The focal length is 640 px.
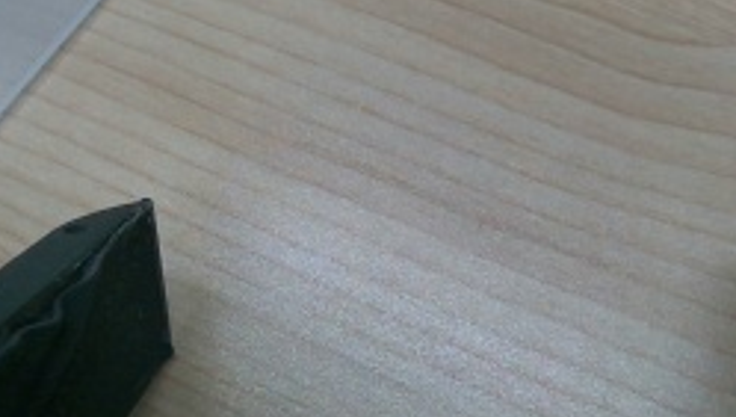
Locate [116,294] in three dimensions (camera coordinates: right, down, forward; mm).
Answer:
(-28, 9, 74)

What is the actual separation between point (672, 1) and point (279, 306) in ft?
0.310

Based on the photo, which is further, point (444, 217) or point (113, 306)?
point (444, 217)

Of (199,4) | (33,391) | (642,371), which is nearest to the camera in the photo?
(33,391)

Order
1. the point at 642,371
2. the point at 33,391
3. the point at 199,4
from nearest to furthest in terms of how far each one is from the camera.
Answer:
the point at 33,391
the point at 642,371
the point at 199,4

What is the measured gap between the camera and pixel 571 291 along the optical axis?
9.9cm

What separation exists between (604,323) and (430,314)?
2.7 cm

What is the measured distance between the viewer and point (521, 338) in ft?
0.317

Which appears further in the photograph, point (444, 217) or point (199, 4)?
point (199, 4)

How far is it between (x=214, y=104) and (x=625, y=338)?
0.080 meters

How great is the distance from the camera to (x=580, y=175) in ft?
0.351

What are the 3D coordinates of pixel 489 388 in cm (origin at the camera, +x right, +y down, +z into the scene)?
(1.8, 2.6, 9.4)

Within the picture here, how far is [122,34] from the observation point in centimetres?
12.5

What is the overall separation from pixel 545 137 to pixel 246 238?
0.054 meters

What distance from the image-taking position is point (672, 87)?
0.371 feet

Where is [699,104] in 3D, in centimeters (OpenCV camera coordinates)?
(6.0, -1.9, 11.1)

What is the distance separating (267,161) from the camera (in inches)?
4.41

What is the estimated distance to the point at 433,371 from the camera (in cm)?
9.6

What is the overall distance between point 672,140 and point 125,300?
0.090 m

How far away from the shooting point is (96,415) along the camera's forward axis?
0.072 meters

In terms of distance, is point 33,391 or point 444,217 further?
point 444,217

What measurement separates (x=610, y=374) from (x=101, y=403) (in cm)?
6.8

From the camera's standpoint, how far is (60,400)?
0.214 ft
